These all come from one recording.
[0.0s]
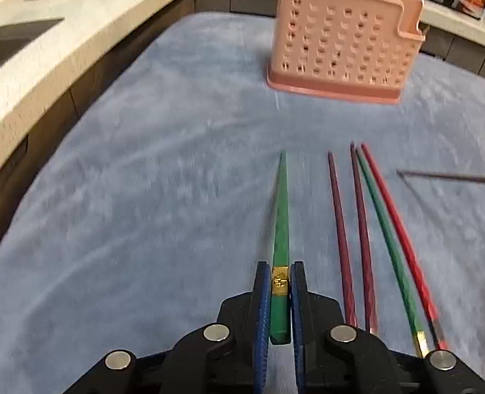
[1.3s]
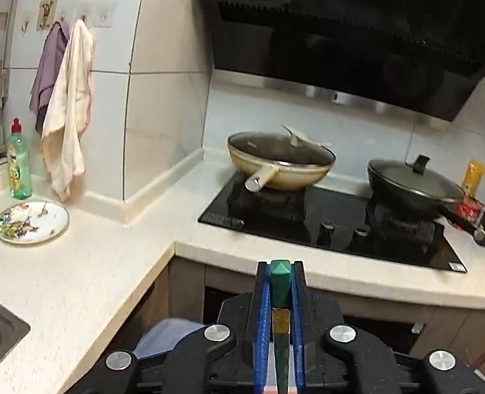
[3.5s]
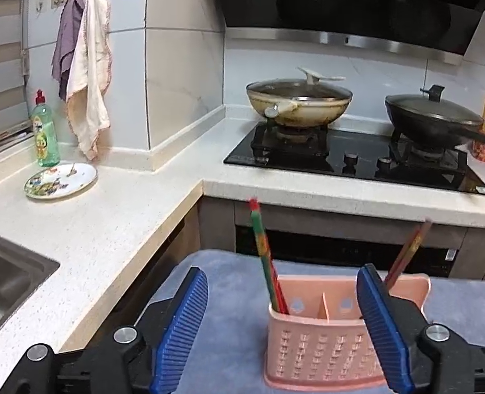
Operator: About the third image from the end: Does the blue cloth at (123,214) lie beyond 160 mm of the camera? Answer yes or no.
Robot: yes
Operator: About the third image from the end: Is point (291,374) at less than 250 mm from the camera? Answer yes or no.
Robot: yes
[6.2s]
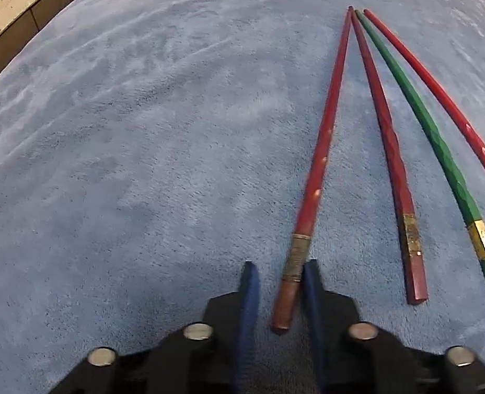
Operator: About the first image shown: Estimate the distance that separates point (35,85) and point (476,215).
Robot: about 504 mm
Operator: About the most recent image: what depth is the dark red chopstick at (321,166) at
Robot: about 150 mm
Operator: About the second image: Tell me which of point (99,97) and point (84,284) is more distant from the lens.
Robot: point (99,97)
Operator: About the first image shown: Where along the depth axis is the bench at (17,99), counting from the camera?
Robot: about 270 mm
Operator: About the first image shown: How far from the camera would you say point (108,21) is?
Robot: about 391 mm
